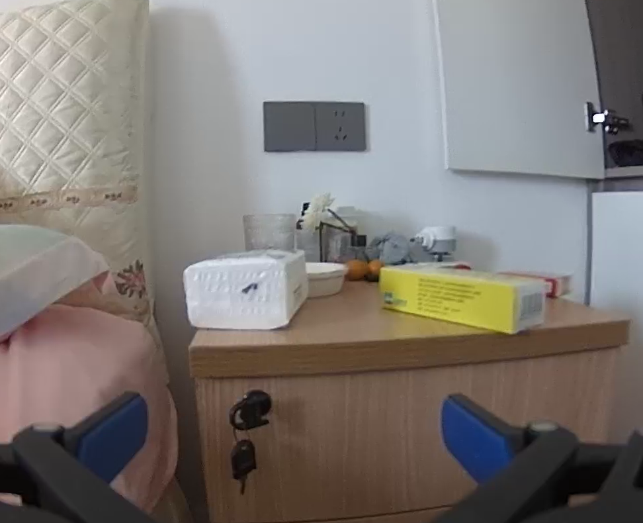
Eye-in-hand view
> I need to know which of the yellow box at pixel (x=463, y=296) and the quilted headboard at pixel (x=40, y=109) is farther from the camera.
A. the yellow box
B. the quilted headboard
B
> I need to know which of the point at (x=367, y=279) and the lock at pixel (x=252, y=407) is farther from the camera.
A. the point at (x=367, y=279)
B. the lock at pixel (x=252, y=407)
A
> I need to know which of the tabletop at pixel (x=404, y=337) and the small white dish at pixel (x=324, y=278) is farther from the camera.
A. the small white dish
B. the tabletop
A
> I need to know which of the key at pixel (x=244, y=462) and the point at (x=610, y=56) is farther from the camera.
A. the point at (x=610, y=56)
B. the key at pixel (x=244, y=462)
A
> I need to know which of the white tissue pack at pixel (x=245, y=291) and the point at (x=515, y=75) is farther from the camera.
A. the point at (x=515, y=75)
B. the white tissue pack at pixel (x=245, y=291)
A
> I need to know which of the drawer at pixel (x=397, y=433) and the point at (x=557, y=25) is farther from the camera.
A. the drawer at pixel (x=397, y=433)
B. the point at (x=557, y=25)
B
